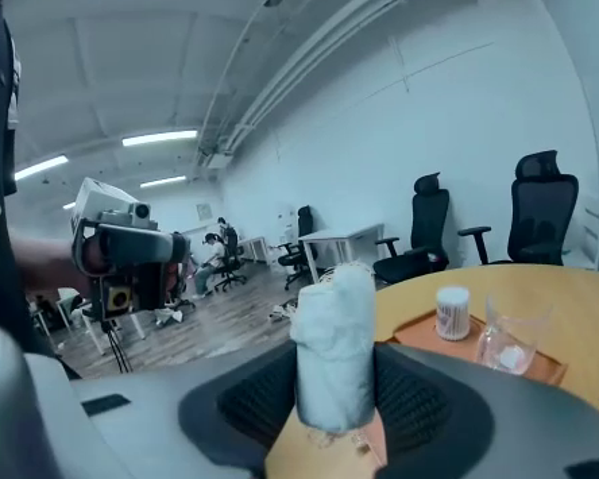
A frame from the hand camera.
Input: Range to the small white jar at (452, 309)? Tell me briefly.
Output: 0.2m, roughly.
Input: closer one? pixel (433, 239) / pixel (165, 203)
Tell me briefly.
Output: pixel (433, 239)
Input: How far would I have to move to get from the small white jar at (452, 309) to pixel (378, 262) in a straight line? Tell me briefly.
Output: ~1.6m
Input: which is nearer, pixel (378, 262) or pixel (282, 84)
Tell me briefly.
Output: I'd say pixel (378, 262).
